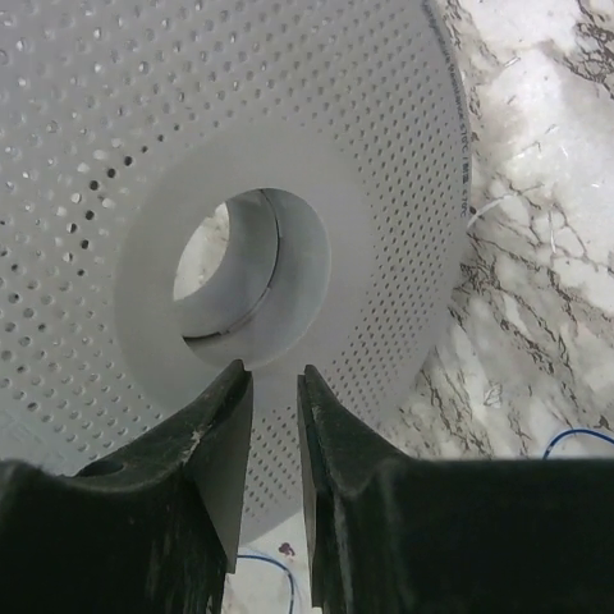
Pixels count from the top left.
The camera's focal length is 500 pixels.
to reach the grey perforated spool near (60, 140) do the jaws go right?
No.
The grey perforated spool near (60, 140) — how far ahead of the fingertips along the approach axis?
Approx. 0.017 m.
